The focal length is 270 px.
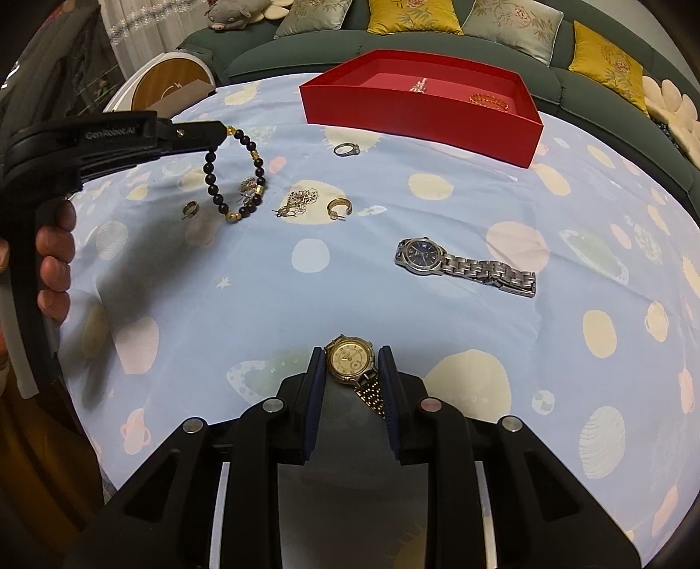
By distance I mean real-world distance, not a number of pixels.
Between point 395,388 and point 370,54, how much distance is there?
1.484 feet

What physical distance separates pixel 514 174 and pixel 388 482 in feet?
0.79

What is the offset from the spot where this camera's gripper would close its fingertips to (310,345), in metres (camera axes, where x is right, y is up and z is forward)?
(-0.021, 0.005, 0.005)

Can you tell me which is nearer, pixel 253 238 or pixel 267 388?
pixel 267 388

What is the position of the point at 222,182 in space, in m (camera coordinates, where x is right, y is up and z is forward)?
(-0.122, 0.096, 0.223)

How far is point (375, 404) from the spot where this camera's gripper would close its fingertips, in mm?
26

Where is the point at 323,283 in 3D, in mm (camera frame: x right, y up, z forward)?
(-15, 0, 152)

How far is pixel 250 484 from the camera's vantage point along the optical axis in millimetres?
46

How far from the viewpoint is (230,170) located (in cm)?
23.1

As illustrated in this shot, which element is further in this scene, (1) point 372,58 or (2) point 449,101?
(1) point 372,58

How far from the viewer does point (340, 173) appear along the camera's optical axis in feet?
0.67

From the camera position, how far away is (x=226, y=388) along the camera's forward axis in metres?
0.12

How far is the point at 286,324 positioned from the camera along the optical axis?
0.14 meters

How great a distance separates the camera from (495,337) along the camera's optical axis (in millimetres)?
125

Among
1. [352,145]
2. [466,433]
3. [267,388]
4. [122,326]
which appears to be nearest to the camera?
[466,433]

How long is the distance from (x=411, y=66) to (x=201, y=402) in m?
0.50

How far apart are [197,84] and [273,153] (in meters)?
0.55

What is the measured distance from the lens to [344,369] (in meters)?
0.12

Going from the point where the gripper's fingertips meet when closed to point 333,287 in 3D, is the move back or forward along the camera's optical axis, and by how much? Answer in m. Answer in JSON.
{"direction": "forward", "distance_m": 0.021}

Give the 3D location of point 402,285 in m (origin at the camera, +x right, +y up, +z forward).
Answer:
(0.029, -0.001, 0.147)

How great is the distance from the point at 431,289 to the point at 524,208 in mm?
109

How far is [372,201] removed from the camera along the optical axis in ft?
0.60

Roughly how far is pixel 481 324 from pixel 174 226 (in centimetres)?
25.0

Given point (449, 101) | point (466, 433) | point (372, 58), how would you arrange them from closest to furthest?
point (466, 433), point (449, 101), point (372, 58)

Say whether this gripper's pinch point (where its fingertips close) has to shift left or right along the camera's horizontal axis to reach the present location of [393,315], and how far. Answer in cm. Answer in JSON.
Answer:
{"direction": "right", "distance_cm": 2.1}

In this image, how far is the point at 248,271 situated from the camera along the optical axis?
164 mm

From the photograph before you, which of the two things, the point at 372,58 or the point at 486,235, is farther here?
the point at 372,58
